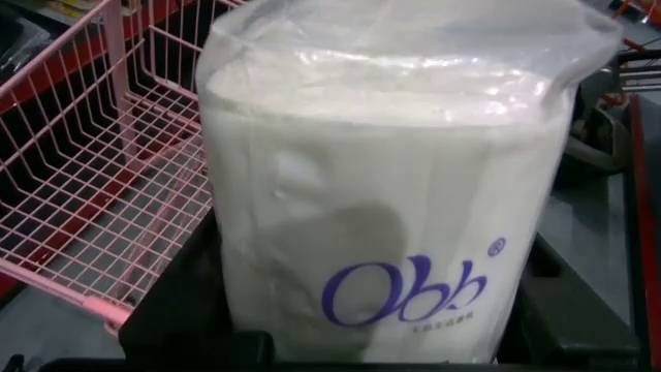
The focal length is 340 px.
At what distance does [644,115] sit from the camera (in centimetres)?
161.7

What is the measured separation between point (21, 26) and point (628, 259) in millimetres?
1943

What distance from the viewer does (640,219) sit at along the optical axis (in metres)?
1.27

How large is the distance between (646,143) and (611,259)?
0.67m

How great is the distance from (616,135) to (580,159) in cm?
27.2

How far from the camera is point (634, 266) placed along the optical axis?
1.20m

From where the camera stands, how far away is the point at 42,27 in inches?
28.25

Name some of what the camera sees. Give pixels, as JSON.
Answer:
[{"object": "white pack", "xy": [392, 186]}]

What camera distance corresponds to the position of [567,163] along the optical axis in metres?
1.28

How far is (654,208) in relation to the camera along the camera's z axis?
1310 mm

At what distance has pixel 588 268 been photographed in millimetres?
1199

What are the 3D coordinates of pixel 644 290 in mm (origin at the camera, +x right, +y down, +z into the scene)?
(1065, 340, 1112)

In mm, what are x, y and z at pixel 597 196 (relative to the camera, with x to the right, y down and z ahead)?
(1140, 34, 1396)

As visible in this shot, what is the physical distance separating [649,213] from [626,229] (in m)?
0.10

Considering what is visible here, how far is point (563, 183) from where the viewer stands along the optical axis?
137.1 centimetres
